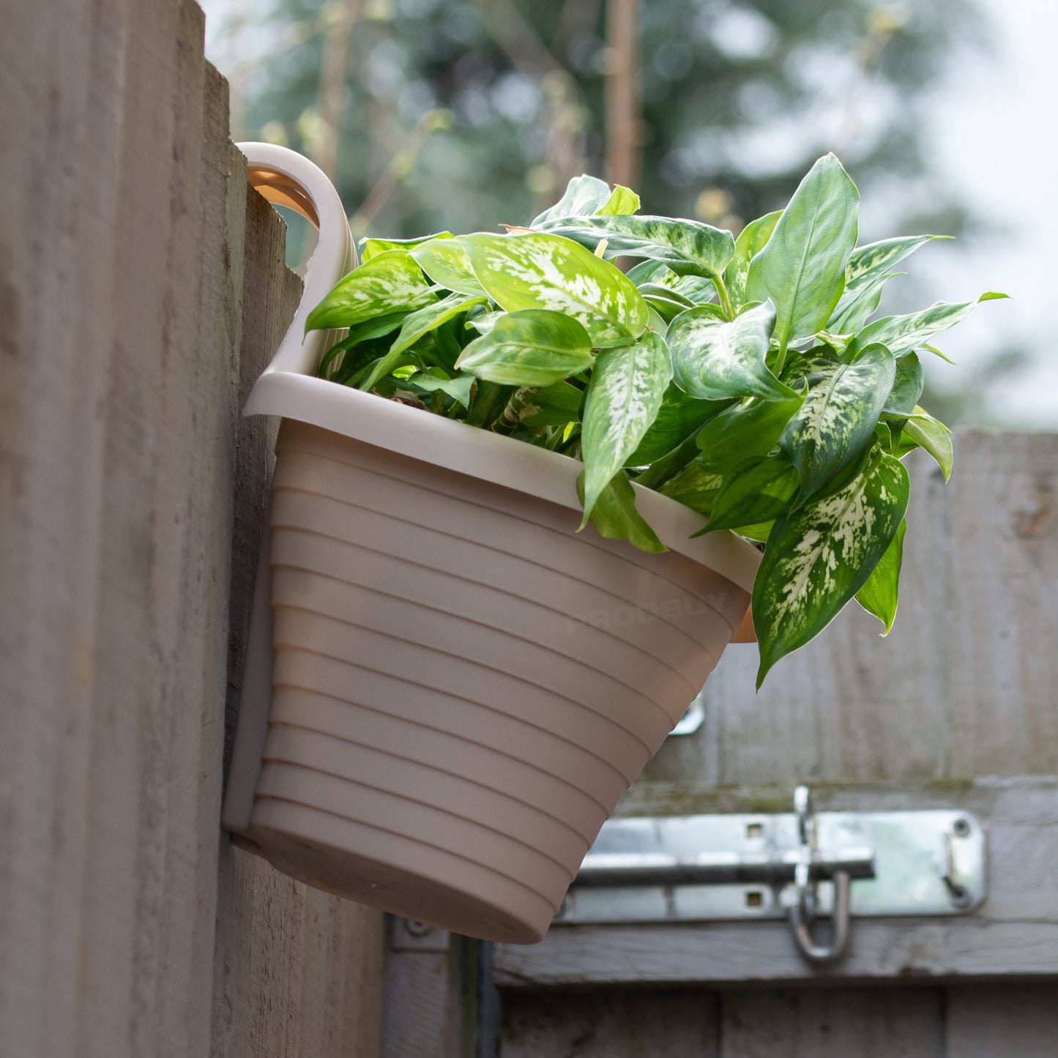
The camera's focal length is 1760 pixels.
The beige plant pot at column 452, row 660 lies at roughly 68.7 cm from the camera.
The distance from the camera to the spot at column 149, row 870 comes out to 62.8 cm.
From the beige plant pot at column 452, row 660 to the hanging garden pot at column 503, row 499 it is 6.6 cm.
